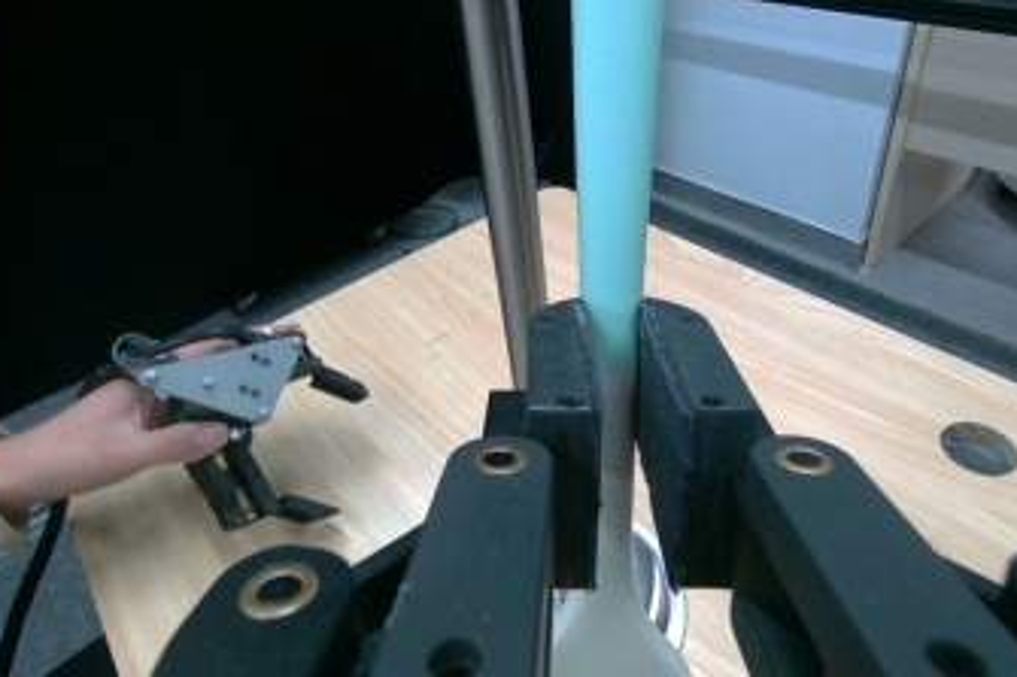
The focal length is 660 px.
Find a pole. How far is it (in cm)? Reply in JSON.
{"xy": [505, 162], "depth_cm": 22.2}
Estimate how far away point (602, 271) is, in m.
0.097
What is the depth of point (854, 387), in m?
0.530
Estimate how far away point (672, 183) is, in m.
1.938
